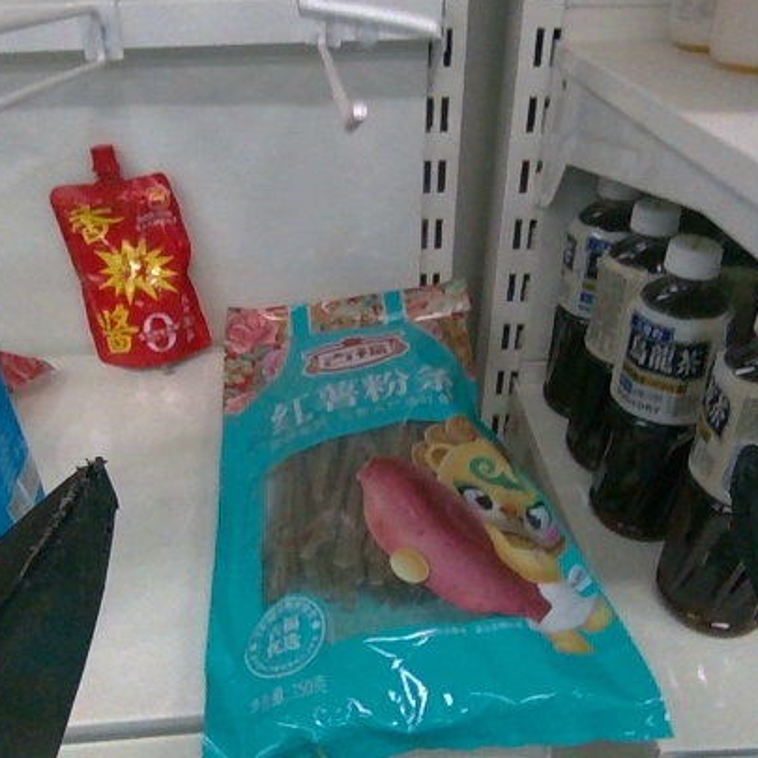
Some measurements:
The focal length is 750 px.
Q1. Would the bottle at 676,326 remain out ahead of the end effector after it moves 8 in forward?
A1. Yep

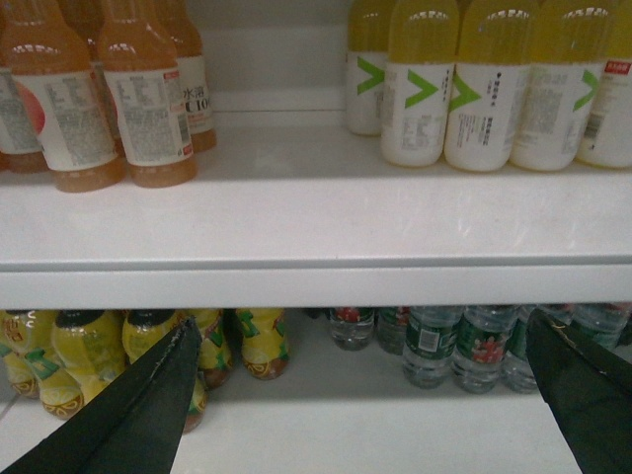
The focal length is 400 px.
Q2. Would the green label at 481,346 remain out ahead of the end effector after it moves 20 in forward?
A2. Nope

